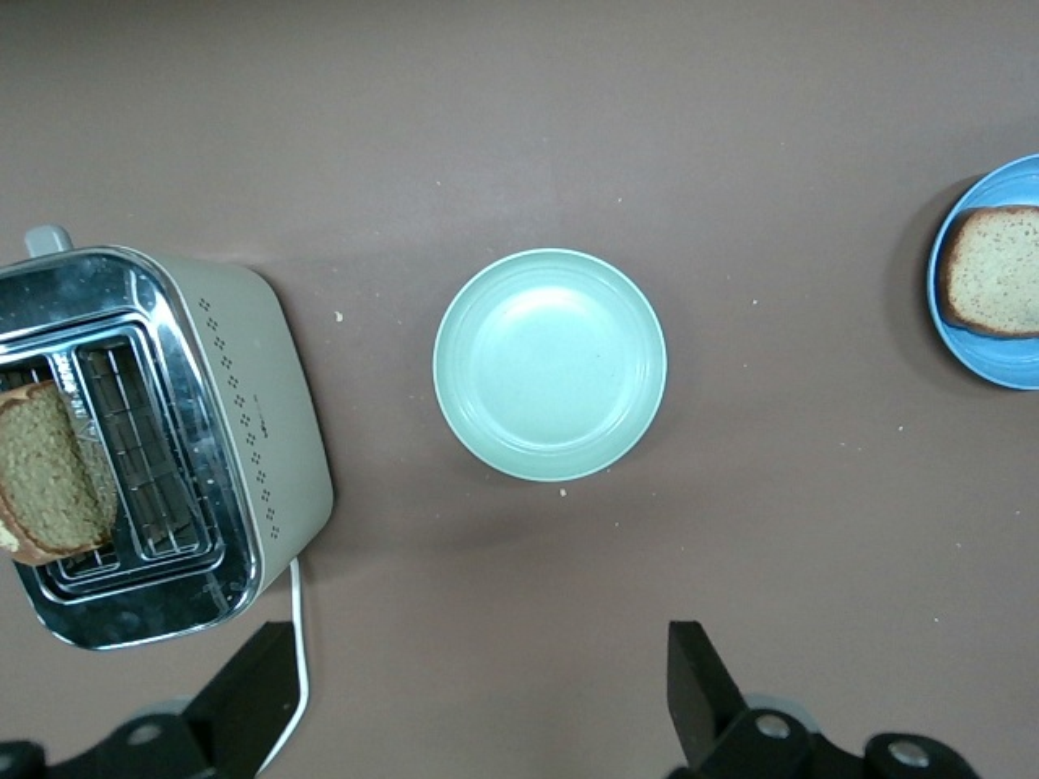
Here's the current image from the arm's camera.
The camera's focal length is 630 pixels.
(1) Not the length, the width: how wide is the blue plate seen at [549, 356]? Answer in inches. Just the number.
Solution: 7.8
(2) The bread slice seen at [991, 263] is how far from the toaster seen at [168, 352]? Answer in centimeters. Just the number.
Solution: 62.6
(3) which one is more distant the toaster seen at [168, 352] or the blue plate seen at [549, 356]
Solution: blue plate
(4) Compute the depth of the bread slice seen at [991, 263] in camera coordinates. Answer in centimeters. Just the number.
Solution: 52.1
